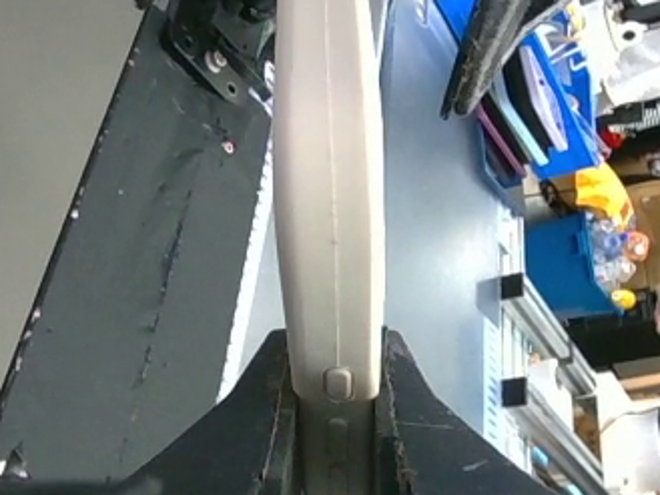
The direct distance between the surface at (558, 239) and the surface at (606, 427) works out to 79.4 in.
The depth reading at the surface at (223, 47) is 19.1 in.
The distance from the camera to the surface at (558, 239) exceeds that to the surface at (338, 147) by 112.0 in.
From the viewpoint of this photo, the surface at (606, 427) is 39.1 in away.
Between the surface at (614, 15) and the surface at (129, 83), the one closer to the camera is the surface at (129, 83).
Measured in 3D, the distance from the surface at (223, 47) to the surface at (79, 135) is 5.5 in.
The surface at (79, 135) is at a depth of 14.8 in.
